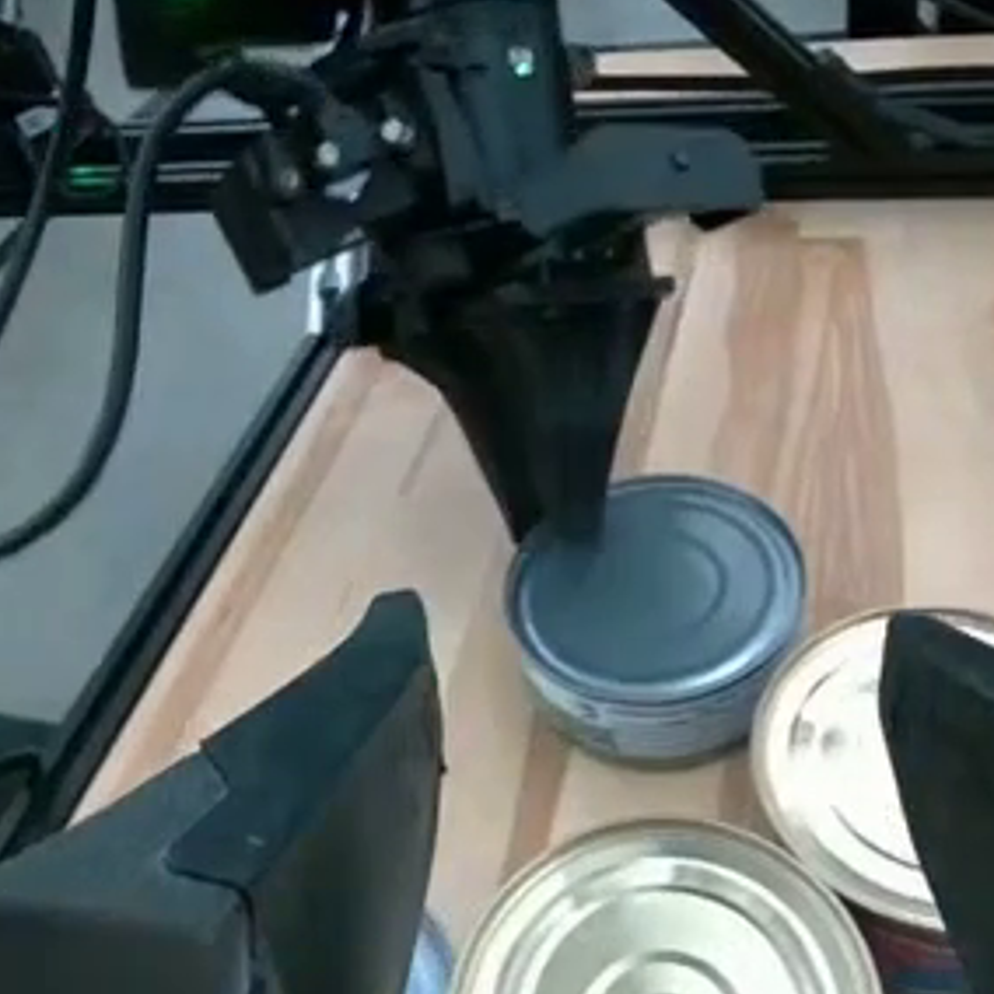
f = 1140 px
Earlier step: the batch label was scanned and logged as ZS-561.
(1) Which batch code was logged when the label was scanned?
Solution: ZS-561
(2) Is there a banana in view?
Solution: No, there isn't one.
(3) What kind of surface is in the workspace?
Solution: It is a light wooden surface with visible grain and darker streaks.
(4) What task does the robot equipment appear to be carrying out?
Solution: Handling or arranging round tins
(5) Do you know how wide the grey-lidded round tin at (652,614) is? Measure in millimeters.
Solution: It measures about 80mm.
